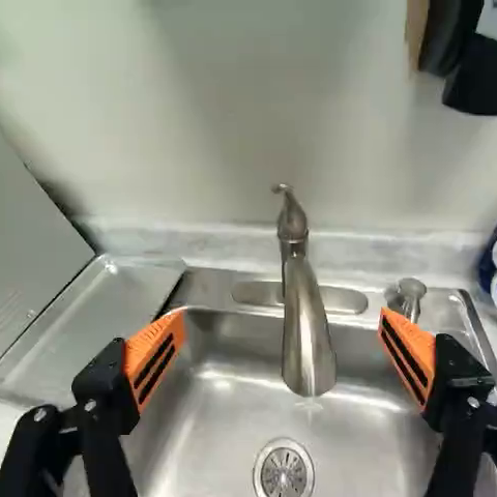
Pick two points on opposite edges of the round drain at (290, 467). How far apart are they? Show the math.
True span ≈ 11.3 cm
Edge pixels: (254, 467), (313, 467)
Apparent span = 313 - 254 = 59 px
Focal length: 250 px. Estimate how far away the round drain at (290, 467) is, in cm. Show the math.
Depth = focal length × true span / apparent span = 250 × 11.3 / 59 = 47.9 cm
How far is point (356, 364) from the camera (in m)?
0.488
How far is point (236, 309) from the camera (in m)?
0.478
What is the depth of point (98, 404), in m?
0.103
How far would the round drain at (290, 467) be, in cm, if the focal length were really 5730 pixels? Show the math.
Depth = focal length × true span / apparent span = 5730 × 11.3 / 59 = 1097.4 cm
